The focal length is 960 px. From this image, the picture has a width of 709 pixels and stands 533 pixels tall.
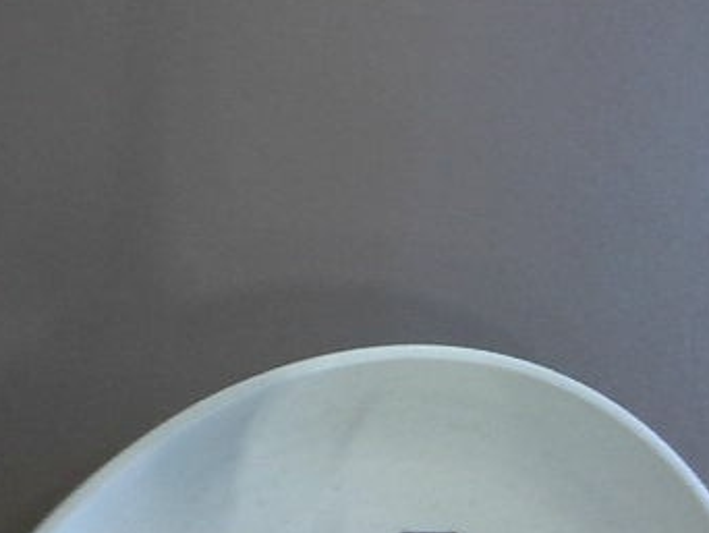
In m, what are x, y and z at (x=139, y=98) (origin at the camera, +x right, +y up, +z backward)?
(-0.049, 0.038, -0.218)

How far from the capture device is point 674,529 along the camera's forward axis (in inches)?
9.27

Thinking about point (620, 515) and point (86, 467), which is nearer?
point (86, 467)

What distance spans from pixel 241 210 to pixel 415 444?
67 mm

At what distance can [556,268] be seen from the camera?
0.25m

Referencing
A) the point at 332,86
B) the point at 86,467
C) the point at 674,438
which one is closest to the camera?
the point at 86,467

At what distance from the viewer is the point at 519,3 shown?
25.4 centimetres

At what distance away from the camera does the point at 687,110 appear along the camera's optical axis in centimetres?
27.1

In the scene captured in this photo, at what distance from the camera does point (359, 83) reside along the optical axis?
0.24 m

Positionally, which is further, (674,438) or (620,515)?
(674,438)

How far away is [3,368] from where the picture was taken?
20.5cm

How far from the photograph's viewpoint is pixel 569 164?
0.26 metres

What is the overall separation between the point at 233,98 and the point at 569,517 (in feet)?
0.43

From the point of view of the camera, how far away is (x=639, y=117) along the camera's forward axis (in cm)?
26.5

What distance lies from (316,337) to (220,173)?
0.04m

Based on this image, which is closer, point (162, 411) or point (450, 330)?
point (162, 411)

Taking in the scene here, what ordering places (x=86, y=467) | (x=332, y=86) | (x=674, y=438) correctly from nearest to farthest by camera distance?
(x=86, y=467) < (x=332, y=86) < (x=674, y=438)

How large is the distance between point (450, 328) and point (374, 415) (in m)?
0.04

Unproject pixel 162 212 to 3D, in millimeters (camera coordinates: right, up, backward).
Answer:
(-43, 12, -218)

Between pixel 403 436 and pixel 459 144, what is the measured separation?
0.08 meters

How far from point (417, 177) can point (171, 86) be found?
2.54 inches

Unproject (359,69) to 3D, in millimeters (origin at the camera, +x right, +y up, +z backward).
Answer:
(1, 49, -237)

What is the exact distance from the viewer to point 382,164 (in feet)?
0.78
